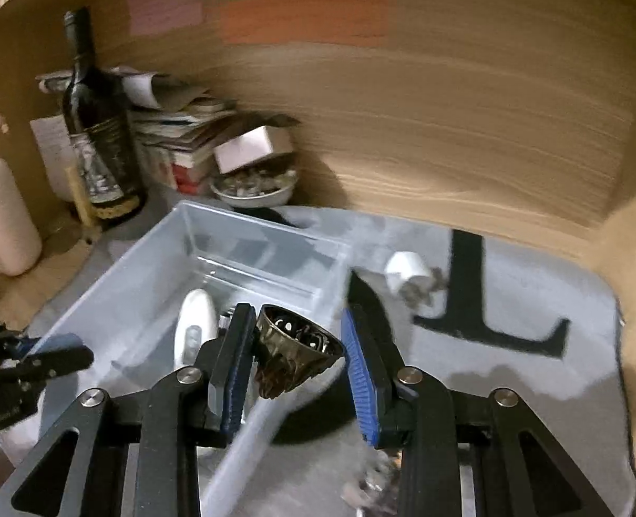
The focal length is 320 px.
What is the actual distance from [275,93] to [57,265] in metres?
0.370

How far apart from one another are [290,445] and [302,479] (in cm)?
2.7

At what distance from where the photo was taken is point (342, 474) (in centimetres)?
18.2

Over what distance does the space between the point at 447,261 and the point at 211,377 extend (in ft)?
0.996

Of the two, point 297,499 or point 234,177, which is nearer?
point 297,499

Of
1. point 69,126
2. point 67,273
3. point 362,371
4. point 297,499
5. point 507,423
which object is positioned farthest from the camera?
point 67,273

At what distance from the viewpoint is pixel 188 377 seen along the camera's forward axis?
0.247 feet

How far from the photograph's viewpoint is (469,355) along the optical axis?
0.249 m

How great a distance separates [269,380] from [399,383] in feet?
0.162

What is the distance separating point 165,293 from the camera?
0.927 feet

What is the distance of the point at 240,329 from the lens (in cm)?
10.1

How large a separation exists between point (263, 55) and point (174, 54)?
0.145 metres

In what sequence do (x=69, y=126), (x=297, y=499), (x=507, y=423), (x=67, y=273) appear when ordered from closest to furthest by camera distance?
1. (x=507, y=423)
2. (x=297, y=499)
3. (x=69, y=126)
4. (x=67, y=273)

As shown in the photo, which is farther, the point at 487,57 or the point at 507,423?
the point at 487,57

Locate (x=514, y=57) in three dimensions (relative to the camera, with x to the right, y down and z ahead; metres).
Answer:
(0.213, -0.205, 0.246)

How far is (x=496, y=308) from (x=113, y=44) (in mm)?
656

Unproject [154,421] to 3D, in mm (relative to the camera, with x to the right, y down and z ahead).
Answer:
(-35, 36, 58)

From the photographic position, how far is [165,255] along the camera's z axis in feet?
0.892

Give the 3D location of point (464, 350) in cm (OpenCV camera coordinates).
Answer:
(12.8, 8.1, 25.3)

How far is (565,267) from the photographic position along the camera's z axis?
29.5 centimetres

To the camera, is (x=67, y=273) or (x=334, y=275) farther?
(x=67, y=273)

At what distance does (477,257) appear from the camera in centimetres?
33.0

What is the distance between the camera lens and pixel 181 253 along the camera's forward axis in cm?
29.5
